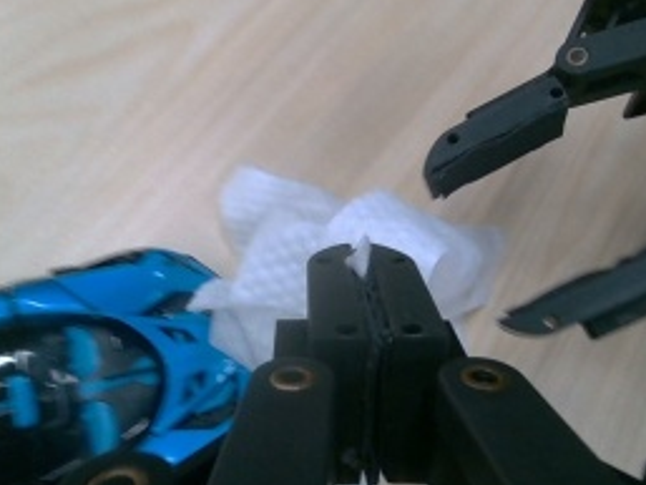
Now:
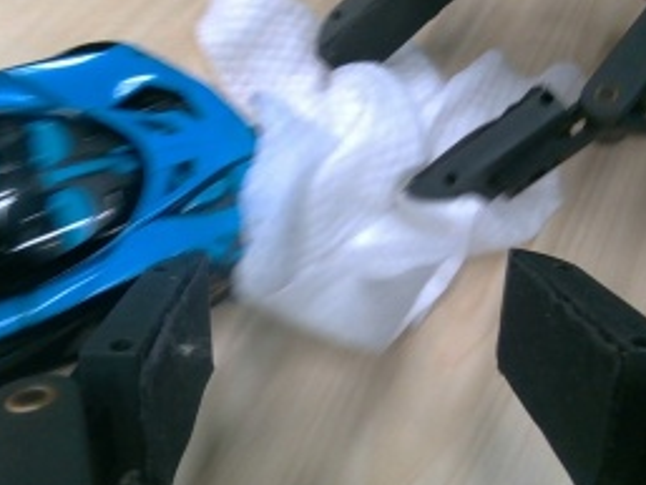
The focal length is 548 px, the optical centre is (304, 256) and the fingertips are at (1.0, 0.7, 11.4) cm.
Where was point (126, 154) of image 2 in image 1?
[150, 365]
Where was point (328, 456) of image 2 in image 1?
out of view
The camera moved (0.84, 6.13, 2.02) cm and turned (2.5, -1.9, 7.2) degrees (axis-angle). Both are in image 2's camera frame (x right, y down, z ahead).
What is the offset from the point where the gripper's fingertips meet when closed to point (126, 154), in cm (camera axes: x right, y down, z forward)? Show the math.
In image 1: (150, 365)
Lens distortion: small
With the camera's turn undone = (150, 365) rotated by (-2.5, 1.9, -7.2) degrees = (184, 406)
Disparity in y = 406 - 154 = 252 px
Pixels from centre = 406 - 256 = 150 px
Depth = (focal length * move down - pixels from centre * move ahead) / disparity = (548 * 6.13 - 150 * 2.02) / 252 = (3359.24 - 303) / 252 = 3056.24 / 252 = 12.1 cm
Right of the camera = (x - centre x) * depth / focal length = (126 - 304) * 12.1 / 548 = -3.9 cm
Down from the camera = (y - centre y) * depth / focal length = (154 - 256) * 12.1 / 548 = -2.3 cm
Offset = (right, down, depth) - fingertips = (-3.9, -2.3, 12.1) - (1.0, 0.7, 11.4) = (-4.9, -3.0, 0.7) cm
Is that point where the fingertips would close? no
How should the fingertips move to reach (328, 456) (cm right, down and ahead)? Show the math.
In image 1: out of view, so can't triangulate
Depth ~ 12.3 cm
Right of the camera = (x - centre x) * depth / focal length = (328 - 304) * 12.3 / 548 = 0.5 cm
Down from the camera = (y - centre y) * depth / focal length = (456 - 256) * 12.3 / 548 = 4.5 cm
Offset = (right, down, depth) - fingertips = (0.5, 4.5, 12.3) - (1.0, 0.7, 11.4) = (-0.5, 3.8, 0.9) cm
Is that point where the fingertips would close? no
